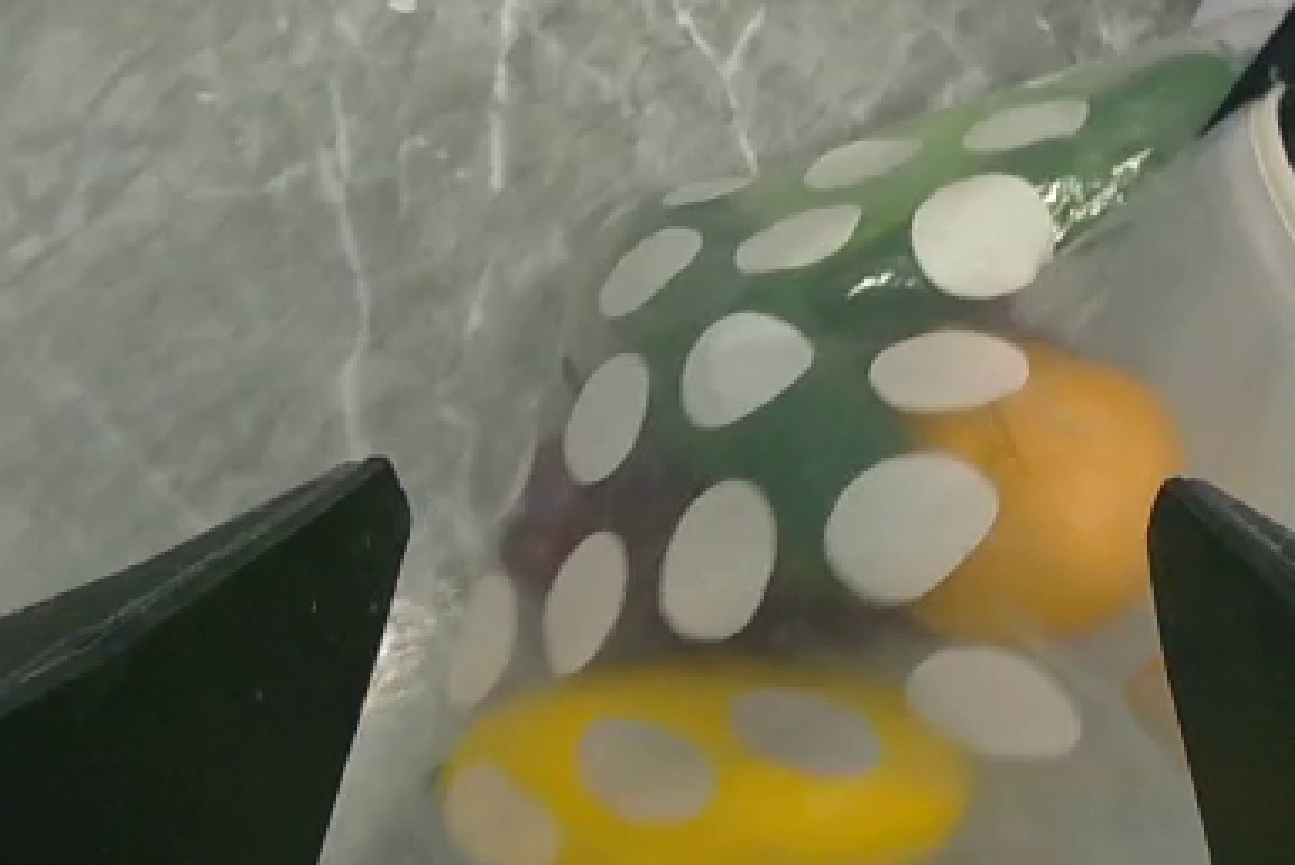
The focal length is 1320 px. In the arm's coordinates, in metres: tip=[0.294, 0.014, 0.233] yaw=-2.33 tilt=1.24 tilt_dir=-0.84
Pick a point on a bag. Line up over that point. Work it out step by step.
Bag: pixel (808, 631)
Spot straight below the gripper: (646, 644)
Offset right in the picture ≈ 0.028 m
Offset up in the picture ≈ 0.001 m
Picture right, in the arm's axes = (cos(yaw), sin(yaw)) = (cos(-2.33), sin(-2.33)) = (-0.688, -0.725)
Picture up, in the arm's axes = (-sin(yaw), cos(yaw)) = (0.725, -0.688)
Move = offset right × picture right + offset up × picture up = 0.028 × (-0.688, -0.725) + 0.001 × (0.725, -0.688) = (-0.019, -0.021) m
Target = tip + move = (0.294, 0.014) + (-0.019, -0.021) = (0.275, -0.007) m
Distance to move = √((-0.019)² + (-0.021)²) = 0.028 m
Lined up before moving (within 0.02 m)? 0.028 ≥ 0.02, so no
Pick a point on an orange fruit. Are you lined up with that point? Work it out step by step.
Orange fruit: pixel (1078, 452)
Spot straight below the gripper: (646, 644)
Offset right in the picture ≈ 0.071 m
Offset up in the picture ≈ 0.030 m
Picture right, in the arm's axes = (cos(yaw), sin(yaw)) = (cos(-2.33), sin(-2.33)) = (-0.688, -0.725)
Picture up, in the arm's axes = (-sin(yaw), cos(yaw)) = (0.725, -0.688)
Move = offset right × picture right + offset up × picture up = 0.071 × (-0.688, -0.725) + 0.030 × (0.725, -0.688) = (-0.027, -0.072) m
Target = tip + move = (0.294, 0.014) + (-0.027, -0.072) = (0.267, -0.058) m
Distance to move = √((-0.027)² + (-0.072)²) = 0.077 m
Lined up (within 0.02 m)? 0.077 ≥ 0.02, so no
